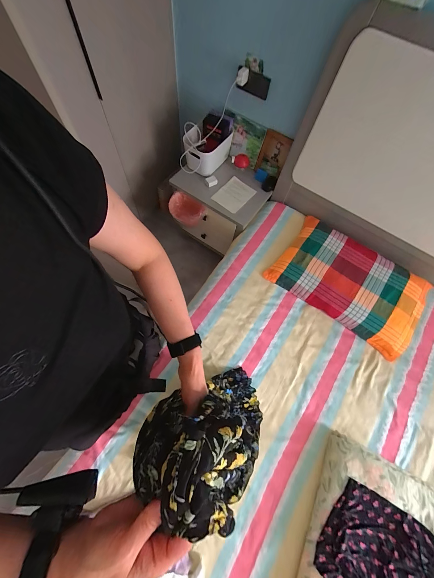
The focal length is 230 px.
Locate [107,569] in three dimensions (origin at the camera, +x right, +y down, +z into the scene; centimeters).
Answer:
(-9.5, 24.5, 20.4)

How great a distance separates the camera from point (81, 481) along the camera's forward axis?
25.7 centimetres

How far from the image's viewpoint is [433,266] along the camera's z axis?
1044 mm

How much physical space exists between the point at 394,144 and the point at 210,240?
91.4 cm

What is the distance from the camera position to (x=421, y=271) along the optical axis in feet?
3.567

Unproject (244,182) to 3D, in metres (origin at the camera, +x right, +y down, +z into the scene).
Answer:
(0.135, -0.533, 1.172)

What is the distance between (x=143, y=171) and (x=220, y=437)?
1504 mm

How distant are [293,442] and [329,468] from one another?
0.125 metres

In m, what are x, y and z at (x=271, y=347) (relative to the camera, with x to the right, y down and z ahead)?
(0.224, 0.238, 0.955)

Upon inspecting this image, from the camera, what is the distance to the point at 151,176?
4.673 ft

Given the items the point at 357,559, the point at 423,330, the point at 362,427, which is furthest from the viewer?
the point at 423,330

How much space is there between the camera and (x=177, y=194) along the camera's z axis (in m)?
1.165

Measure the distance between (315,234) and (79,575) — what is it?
1156 mm

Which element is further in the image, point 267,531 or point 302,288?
point 302,288

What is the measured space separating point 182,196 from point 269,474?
120.3 cm

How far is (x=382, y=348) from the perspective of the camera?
37.80 inches

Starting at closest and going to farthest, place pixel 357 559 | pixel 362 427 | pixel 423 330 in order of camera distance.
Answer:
pixel 357 559 < pixel 362 427 < pixel 423 330

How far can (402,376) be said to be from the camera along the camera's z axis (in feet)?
3.072

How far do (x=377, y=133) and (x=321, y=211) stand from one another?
33.7cm

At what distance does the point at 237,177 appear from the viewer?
117.0 cm

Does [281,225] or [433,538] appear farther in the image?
[281,225]

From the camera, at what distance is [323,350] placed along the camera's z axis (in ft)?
3.138

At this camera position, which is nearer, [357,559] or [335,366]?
[357,559]
